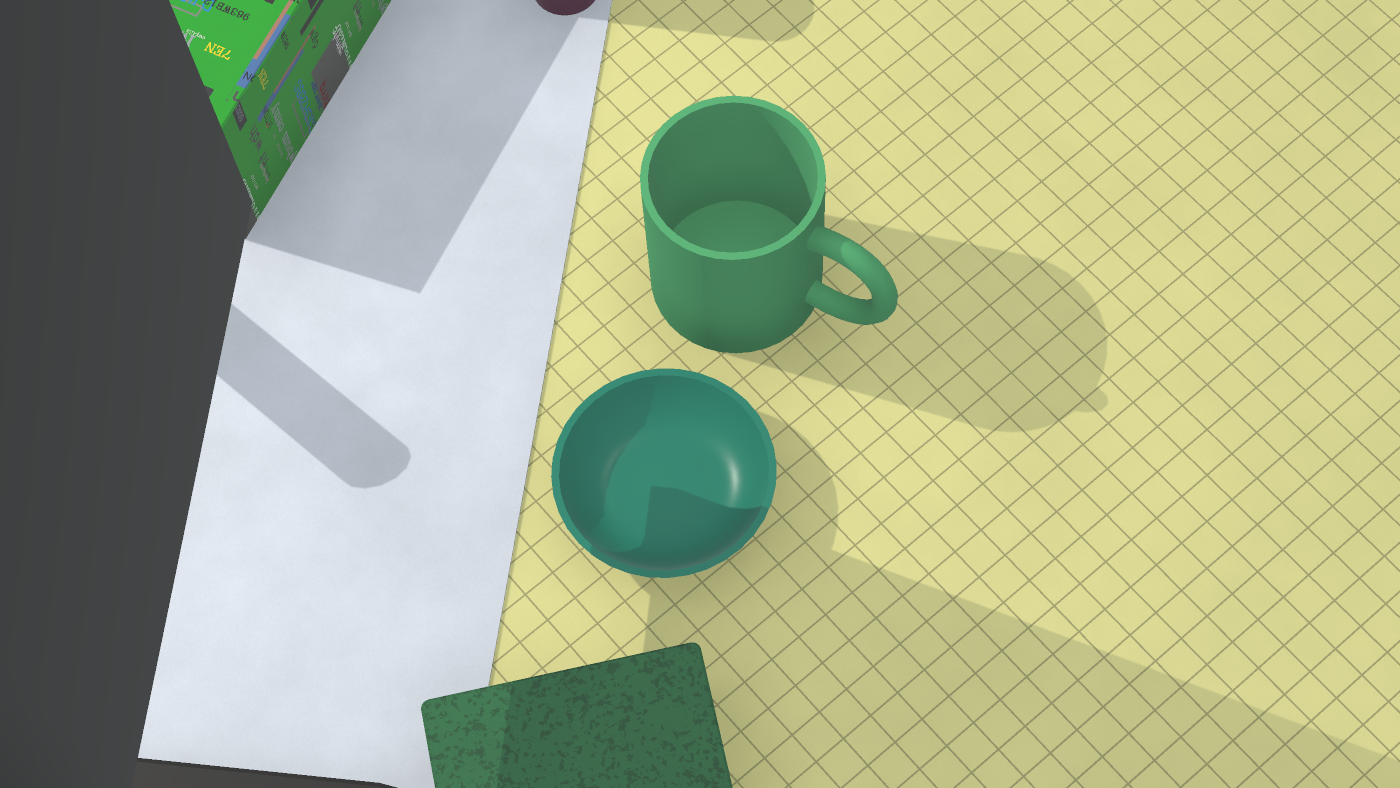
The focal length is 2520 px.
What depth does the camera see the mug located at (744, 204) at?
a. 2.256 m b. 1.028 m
b
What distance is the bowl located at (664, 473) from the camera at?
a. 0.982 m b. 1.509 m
a
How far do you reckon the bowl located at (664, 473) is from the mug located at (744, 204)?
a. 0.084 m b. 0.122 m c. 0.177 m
b
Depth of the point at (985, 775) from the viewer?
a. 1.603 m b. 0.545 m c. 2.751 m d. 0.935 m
d
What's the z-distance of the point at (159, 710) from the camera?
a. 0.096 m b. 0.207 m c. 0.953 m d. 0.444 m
c
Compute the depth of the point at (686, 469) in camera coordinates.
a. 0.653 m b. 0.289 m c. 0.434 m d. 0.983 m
d
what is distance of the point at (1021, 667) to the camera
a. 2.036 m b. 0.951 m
b
